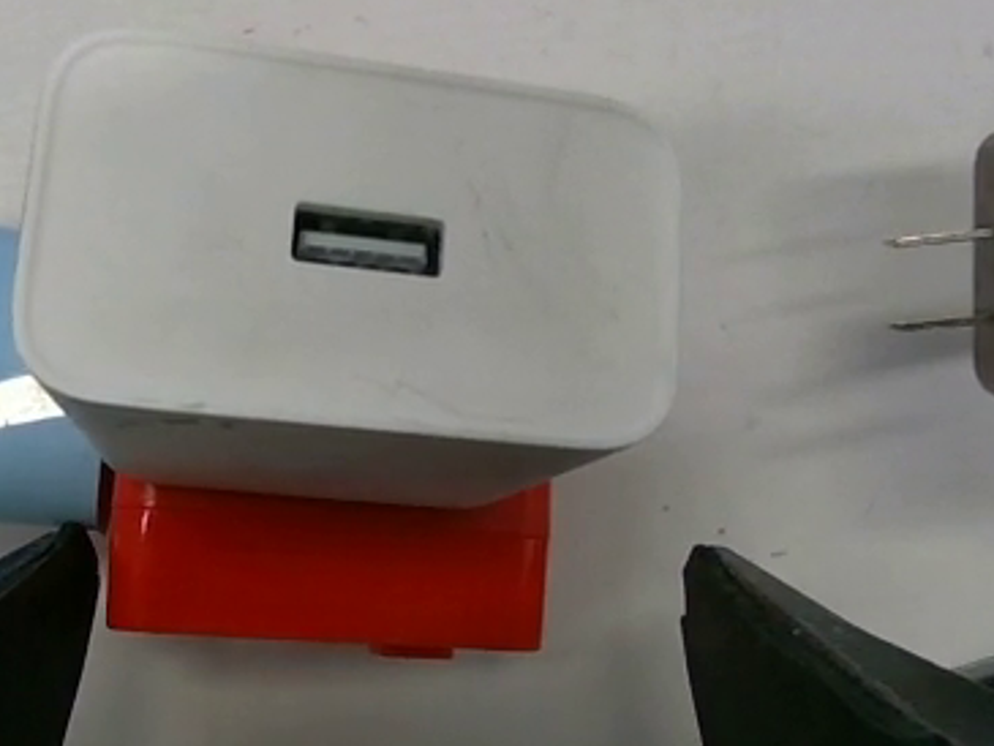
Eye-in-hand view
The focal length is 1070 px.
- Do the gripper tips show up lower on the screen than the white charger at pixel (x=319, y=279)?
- yes
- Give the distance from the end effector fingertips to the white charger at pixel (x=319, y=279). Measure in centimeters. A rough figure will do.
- 7 cm
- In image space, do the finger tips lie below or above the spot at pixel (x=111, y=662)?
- above
